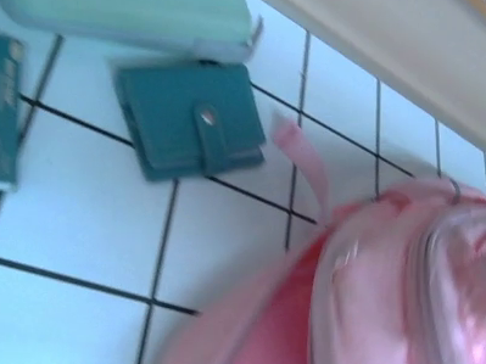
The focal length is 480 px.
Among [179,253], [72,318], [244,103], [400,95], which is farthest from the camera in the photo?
[400,95]

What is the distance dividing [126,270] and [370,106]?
0.32m

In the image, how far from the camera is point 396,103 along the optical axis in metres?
0.53

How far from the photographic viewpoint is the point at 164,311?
302mm

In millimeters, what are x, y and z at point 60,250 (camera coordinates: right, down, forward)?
(-105, 40, 281)

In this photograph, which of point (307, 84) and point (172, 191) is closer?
point (172, 191)

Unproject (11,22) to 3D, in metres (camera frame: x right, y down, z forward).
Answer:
(-0.144, -0.098, 0.317)

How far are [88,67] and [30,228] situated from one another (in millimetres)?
119

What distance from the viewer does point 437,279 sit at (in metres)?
0.24

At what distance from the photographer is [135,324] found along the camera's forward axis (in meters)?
0.29

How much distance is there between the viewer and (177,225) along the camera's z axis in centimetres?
32.8

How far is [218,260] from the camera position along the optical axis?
0.34 m

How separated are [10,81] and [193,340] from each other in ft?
0.61

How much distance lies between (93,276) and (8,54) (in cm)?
14.0

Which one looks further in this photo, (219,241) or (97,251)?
(219,241)

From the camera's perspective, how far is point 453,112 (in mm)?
594

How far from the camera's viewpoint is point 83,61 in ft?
1.10

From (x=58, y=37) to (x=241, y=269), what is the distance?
198 mm

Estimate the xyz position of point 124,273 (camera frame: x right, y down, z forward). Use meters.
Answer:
(-0.073, 0.057, 0.297)

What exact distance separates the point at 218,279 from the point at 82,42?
18.5cm

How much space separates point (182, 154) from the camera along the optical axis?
0.34 m

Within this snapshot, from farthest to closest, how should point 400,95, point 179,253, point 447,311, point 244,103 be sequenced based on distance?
1. point 400,95
2. point 244,103
3. point 179,253
4. point 447,311
